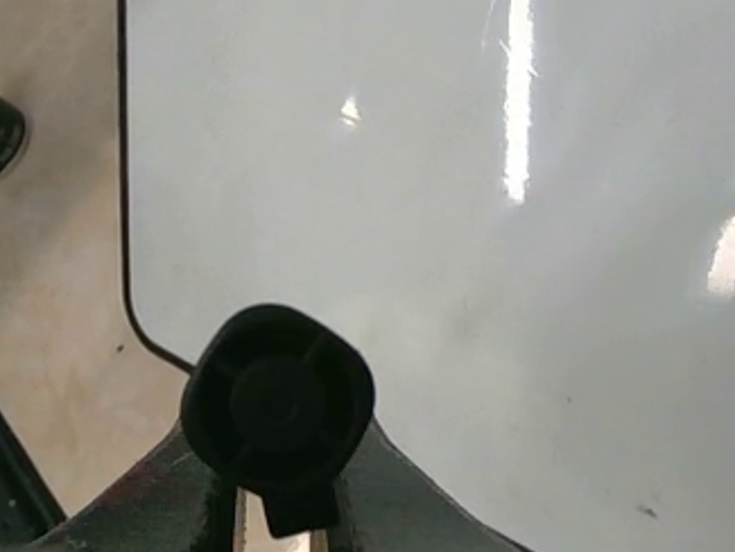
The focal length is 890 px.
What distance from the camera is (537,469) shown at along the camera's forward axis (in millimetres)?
295

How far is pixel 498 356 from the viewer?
11.73 inches

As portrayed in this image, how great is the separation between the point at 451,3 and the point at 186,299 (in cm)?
18.1

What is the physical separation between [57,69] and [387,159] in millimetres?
367

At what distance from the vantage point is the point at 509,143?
28.0 centimetres

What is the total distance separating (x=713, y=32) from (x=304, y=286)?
0.174m

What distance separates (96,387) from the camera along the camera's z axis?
1.534 ft

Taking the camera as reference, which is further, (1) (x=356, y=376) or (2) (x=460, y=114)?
(2) (x=460, y=114)

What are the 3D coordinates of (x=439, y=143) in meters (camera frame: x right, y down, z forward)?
(0.024, -0.044, 0.297)

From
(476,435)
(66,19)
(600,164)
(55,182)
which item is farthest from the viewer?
(66,19)

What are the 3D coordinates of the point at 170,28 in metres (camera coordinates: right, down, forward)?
(-0.081, -0.102, 0.358)

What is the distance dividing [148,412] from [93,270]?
103mm

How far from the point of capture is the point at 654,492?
0.269 metres

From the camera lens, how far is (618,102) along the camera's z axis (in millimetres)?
256

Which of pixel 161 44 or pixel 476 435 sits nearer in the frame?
pixel 476 435

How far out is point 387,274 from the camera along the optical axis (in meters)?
0.321

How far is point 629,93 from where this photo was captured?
9.97 inches

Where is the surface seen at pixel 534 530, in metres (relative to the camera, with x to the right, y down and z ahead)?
(0.055, 0.084, 0.298)

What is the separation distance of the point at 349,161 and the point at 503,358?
0.089 meters

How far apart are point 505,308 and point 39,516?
0.959 feet

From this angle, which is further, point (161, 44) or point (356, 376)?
point (161, 44)

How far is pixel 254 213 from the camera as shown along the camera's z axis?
0.355m

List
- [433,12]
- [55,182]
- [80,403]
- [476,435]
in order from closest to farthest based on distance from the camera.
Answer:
1. [433,12]
2. [476,435]
3. [80,403]
4. [55,182]
